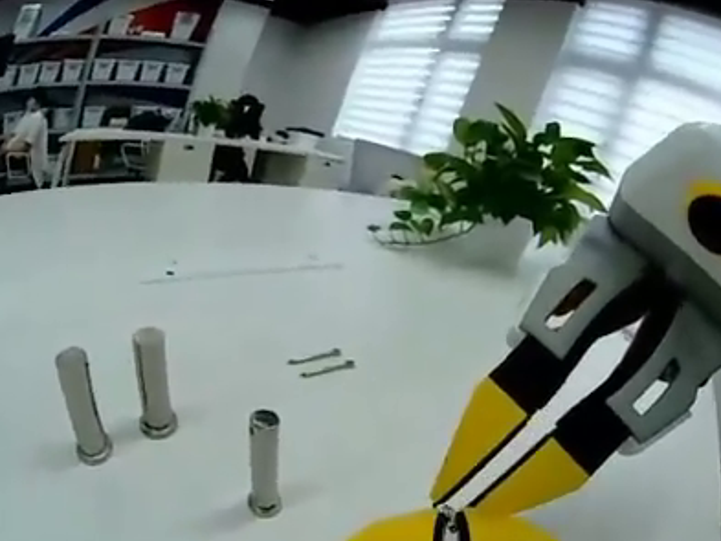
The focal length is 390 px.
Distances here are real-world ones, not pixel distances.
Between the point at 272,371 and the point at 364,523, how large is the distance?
0.149 m

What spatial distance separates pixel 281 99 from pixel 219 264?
5604 mm

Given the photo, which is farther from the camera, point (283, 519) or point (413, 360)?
point (413, 360)

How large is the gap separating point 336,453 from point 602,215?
0.204m

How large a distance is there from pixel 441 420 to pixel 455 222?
1.834ft

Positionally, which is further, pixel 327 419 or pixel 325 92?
pixel 325 92

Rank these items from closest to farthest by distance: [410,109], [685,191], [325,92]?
[685,191] → [410,109] → [325,92]

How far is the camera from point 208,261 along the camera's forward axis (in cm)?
48.0

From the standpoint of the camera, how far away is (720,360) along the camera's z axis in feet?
0.313

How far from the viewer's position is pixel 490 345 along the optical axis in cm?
43.4

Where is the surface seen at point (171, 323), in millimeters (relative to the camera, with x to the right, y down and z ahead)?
(-177, 40, 328)

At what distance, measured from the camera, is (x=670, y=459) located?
26.8 cm

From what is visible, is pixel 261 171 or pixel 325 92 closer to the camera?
pixel 261 171

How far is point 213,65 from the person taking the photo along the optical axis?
4390 millimetres

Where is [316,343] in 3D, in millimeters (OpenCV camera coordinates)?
(-41, 66, 352)

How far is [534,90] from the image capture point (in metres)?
2.488

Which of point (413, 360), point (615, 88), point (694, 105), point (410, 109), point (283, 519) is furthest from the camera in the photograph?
point (410, 109)

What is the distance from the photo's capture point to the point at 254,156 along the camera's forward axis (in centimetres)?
393.5

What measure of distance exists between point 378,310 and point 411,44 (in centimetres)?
397.0

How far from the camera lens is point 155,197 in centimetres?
74.8

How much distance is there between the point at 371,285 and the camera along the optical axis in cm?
52.9

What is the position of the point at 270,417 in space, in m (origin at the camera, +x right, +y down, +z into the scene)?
(-0.042, 0.063, 0.161)

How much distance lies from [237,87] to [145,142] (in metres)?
1.748
